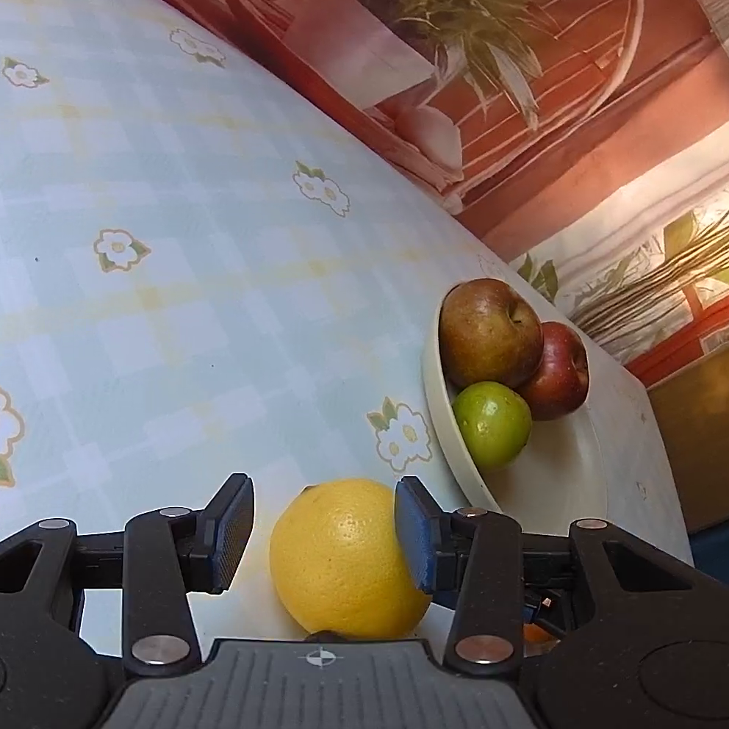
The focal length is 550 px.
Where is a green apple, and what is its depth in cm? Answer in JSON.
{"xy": [494, 419], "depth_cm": 26.3}
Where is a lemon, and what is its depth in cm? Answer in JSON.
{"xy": [334, 555], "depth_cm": 14.9}
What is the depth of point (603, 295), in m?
0.68
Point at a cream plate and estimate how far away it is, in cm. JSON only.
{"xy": [555, 482], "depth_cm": 35.2}
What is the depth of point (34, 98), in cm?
21.4
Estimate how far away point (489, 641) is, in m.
0.06
